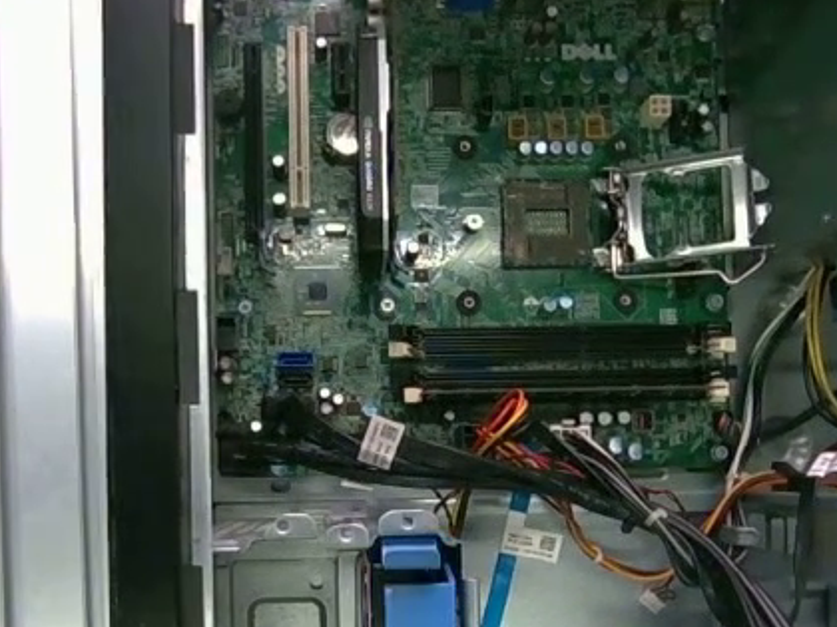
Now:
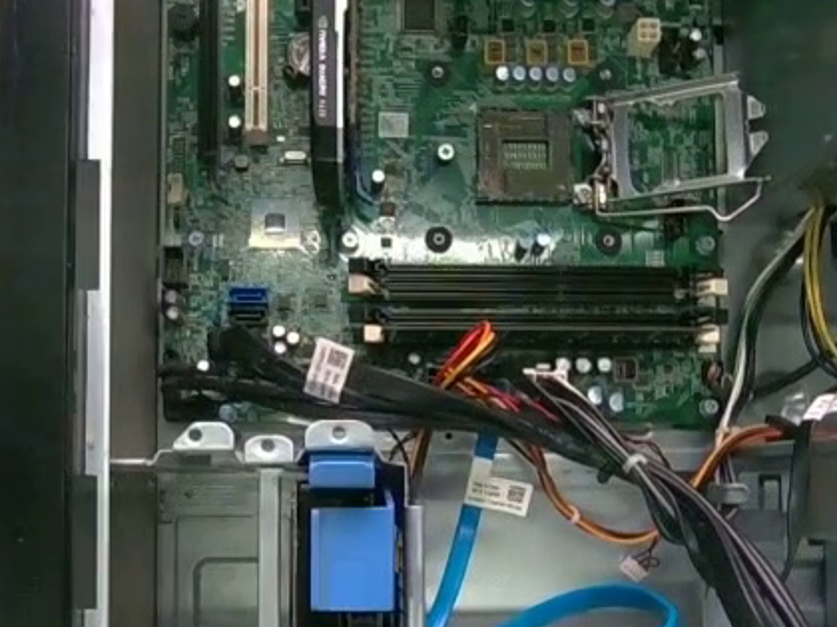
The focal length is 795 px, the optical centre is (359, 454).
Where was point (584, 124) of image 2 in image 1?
[601, 192]
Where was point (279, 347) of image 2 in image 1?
[326, 408]
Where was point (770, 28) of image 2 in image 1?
[772, 107]
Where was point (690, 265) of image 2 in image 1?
[701, 322]
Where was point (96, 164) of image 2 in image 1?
[194, 294]
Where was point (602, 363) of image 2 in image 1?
[622, 415]
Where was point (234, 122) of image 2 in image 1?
[278, 199]
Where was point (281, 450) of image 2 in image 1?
[358, 537]
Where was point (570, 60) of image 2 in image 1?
[588, 134]
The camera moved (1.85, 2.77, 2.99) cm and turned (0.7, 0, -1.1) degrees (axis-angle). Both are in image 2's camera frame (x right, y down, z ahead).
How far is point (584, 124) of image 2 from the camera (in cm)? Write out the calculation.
In image 1: (601, 192)
Lens distortion: small
With the camera's turn undone = (601, 192) rotated by (-0.7, 0, 1.1) degrees = (605, 207)
Parallax in y = 207 - 124 = 83 px
Pixels from centre = 207 - 454 = -247 px
Depth = (focal length · move down - pixels from centre · move ahead) / parallax = (795 · 2.77 - (-247) · 2.99) / 83 = (2202.15 - (-738.53)) / 83 = 2940.68 / 83 = 35.4 cm
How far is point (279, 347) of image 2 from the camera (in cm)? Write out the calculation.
In image 1: (326, 408)
Lens distortion: small
With the camera's turn undone = (326, 408) rotated by (-0.7, 0, 1.1) degrees = (327, 417)
Parallax in y = 417 - 347 = 70 px
Pixels from centre = 417 - 454 = -37 px
Depth = (focal length · move down - pixels from centre · move ahead) / parallax = (795 · 2.77 - (-37) · 2.99) / 70 = (2202.15 - (-110.63)) / 70 = 2312.78 / 70 = 33.0 cm
